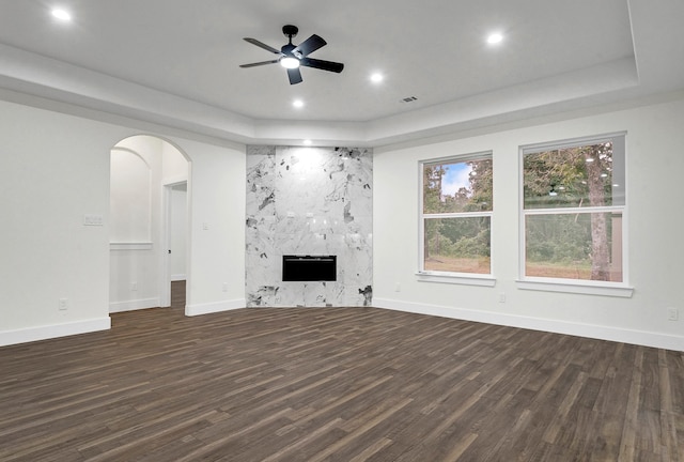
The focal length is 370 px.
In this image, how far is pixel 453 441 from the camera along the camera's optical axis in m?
2.19

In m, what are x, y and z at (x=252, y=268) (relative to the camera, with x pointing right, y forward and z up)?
(-1.53, 6.43, -0.65)

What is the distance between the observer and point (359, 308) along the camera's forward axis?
639 centimetres

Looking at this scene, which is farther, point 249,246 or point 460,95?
point 249,246

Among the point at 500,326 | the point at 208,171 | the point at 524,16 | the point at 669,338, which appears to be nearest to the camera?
the point at 524,16

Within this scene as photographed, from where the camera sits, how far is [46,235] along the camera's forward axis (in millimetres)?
4375

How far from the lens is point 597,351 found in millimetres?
3967

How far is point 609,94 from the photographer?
423 centimetres

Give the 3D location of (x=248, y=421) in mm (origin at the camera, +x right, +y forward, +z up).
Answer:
(-595, 2383, -1215)

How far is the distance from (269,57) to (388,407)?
3647mm

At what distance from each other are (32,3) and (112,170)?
135 inches

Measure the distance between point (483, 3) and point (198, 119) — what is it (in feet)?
13.2

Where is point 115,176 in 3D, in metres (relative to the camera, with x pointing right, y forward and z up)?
(-3.75, 6.20, 0.89)

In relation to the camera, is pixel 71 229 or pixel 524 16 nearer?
pixel 524 16

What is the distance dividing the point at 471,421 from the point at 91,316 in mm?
4649

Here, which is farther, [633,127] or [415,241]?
[415,241]

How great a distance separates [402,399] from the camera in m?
2.74

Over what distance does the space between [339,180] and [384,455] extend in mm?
5071

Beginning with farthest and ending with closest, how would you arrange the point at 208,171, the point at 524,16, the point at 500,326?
the point at 208,171, the point at 500,326, the point at 524,16

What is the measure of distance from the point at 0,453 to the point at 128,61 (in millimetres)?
3767

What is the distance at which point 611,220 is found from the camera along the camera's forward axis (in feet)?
15.0

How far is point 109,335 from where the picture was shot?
4570 mm

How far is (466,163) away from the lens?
5828mm
